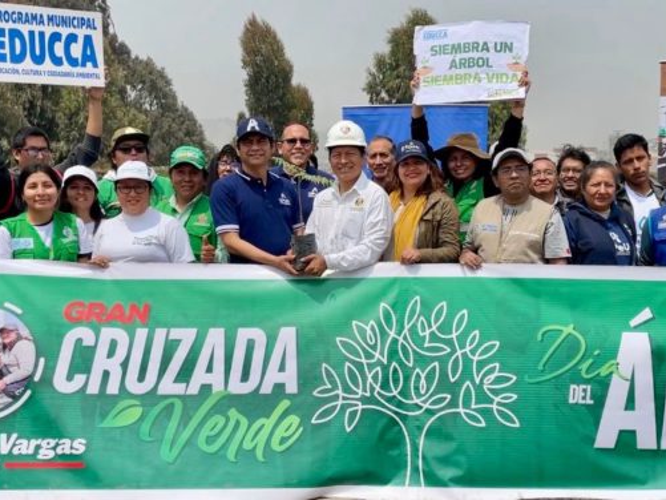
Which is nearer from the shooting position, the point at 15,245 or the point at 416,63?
the point at 15,245

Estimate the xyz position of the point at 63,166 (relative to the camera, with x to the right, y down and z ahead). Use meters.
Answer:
(-2.15, -0.66, 6.10)

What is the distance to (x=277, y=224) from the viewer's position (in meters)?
4.54

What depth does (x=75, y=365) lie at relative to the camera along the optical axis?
418cm

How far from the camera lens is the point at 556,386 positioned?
4.22 m

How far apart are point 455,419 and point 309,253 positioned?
1231mm

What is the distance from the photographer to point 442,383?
4.23 metres

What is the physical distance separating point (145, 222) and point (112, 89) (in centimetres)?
4529

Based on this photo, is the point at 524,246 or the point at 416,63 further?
the point at 416,63

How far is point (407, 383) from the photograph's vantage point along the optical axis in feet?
13.9

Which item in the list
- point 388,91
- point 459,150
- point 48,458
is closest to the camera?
point 48,458

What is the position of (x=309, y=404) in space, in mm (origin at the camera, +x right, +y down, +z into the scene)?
(-132, 858, 4215)

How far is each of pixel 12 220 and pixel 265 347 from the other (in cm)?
172

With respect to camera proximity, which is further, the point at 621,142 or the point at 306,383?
the point at 621,142

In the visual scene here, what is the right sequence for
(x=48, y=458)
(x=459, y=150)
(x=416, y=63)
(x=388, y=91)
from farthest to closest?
(x=388, y=91)
(x=416, y=63)
(x=459, y=150)
(x=48, y=458)

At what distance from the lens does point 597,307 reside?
14.0ft

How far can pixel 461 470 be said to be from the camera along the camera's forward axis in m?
4.18

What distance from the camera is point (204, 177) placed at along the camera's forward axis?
532cm

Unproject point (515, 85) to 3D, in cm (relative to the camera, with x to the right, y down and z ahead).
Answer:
(140, -126, 583)

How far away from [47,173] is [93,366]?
1.26 meters

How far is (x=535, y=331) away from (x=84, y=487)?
260 centimetres

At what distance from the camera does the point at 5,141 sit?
36.1 metres

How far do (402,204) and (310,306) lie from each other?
0.91m
